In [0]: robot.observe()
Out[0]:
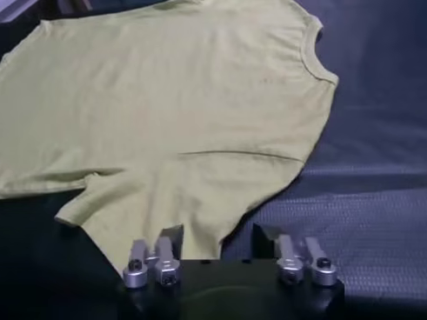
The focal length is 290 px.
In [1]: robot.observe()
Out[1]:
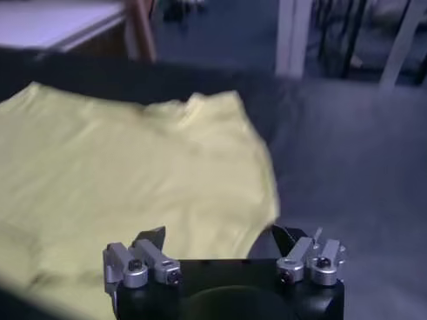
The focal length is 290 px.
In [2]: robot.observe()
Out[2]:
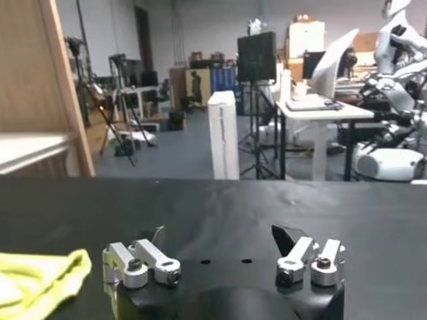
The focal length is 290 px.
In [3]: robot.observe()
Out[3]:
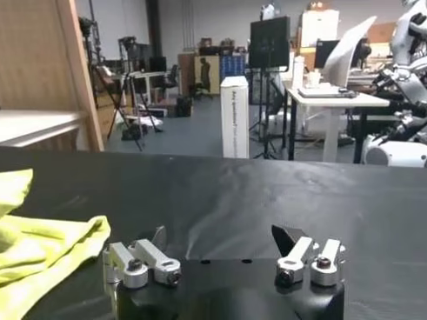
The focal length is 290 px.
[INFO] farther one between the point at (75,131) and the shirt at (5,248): point at (75,131)
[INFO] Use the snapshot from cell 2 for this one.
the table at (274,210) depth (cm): 47.3
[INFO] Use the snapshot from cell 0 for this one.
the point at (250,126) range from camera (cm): 31.6
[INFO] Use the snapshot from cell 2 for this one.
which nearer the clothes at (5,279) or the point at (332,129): clothes at (5,279)
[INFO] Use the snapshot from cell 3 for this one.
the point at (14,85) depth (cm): 158.0
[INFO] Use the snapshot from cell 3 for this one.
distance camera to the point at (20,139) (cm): 97.4
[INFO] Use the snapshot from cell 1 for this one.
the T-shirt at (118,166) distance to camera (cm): 43.8
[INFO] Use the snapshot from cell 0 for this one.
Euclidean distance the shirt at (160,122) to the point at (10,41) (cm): 53.5
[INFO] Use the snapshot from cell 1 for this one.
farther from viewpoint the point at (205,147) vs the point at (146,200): point at (205,147)
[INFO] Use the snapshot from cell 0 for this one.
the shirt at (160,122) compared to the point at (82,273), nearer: point at (82,273)
